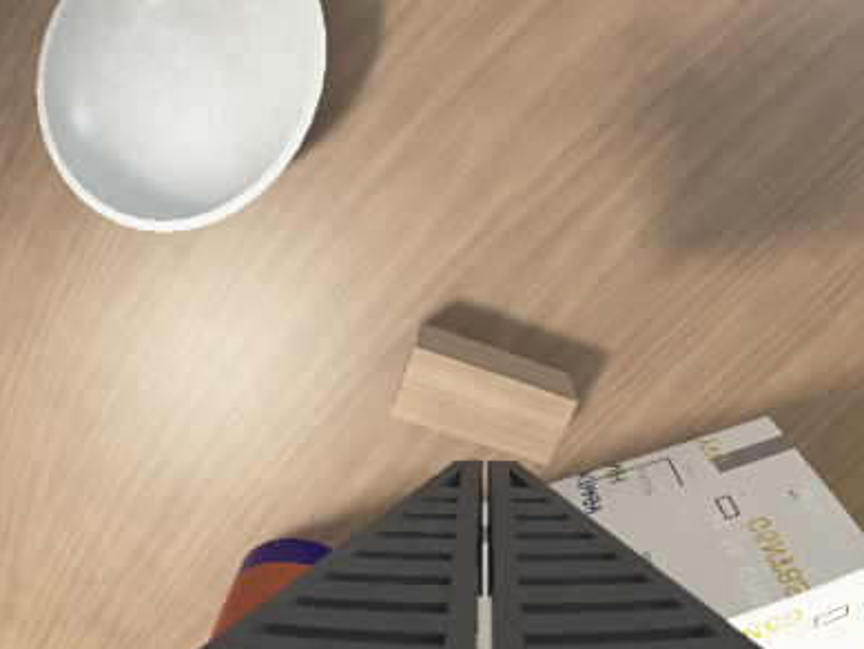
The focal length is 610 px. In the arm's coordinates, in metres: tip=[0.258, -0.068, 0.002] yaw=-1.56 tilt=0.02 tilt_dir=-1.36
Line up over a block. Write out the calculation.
Block: at (484, 395)
Going straight down, the gripper lands at: (480, 341)
Offset right in the image ≈ 0.001 m
Offset up in the image ≈ -0.010 m
Image right, in the arm's axes = (cos(yaw), sin(yaw)) = (cos(-1.56), sin(-1.56)) = (0.011, -1.000)
Image up, in the arm's axes = (-sin(yaw), cos(yaw)) = (1.000, 0.011)
Move = offset right · image right + offset up · image up = 0.001 · (0.011, -1.000) + (-0.010) · (1.000, 0.011) = (-0.010, -0.001) m
Target = tip + move = (0.258, -0.068) + (-0.010, -0.001) = (0.248, -0.069) m
Distance to move = √((-0.010)² + (-0.001)²) = 0.010 m
Lined up before the move (within 0.02 m)? 0.010 < 0.02, so yes
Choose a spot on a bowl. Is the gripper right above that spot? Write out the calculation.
Bowl: at (180, 69)
Going straight down, the gripper lands at: (480, 341)
Offset right in the image ≈ -0.092 m
Offset up in the image ≈ 0.093 m
Image right, in the arm's axes = (cos(yaw), sin(yaw)) = (cos(-1.56), sin(-1.56)) = (0.011, -1.000)
Image up, in the arm's axes = (-sin(yaw), cos(yaw)) = (1.000, 0.011)
Move = offset right · image right + offset up · image up = -0.092 · (0.011, -1.000) + 0.093 · (1.000, 0.011) = (0.092, 0.093) m
Target = tip + move = (0.258, -0.068) + (0.092, 0.093) = (0.350, 0.025) m
Distance to move = √(0.092² + 0.093²) = 0.131 m
Lined up (within 0.02 m)? 0.131 ≥ 0.02, so no
